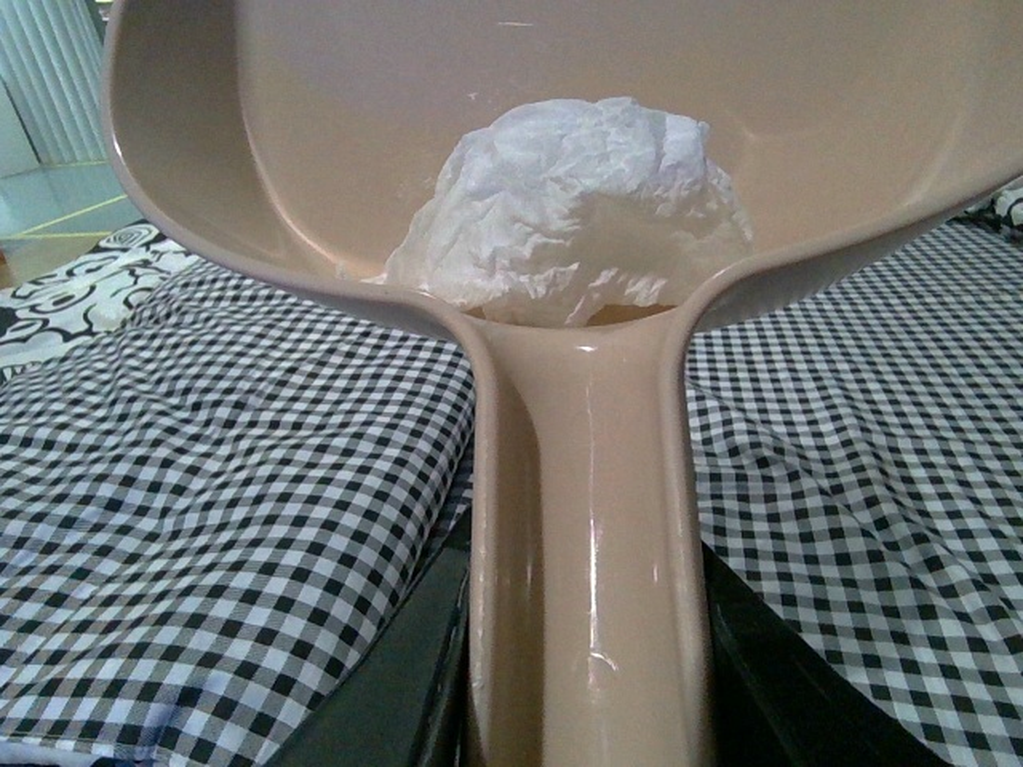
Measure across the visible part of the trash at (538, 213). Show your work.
Actual span ~ 7.7 cm
Edges: (414, 217), (742, 208)
Span in pixels = sqrt((742 - 414)**2 + (217 - 208)**2) = 328 px
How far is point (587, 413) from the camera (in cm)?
9.5
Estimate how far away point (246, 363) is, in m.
0.617
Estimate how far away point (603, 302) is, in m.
0.120
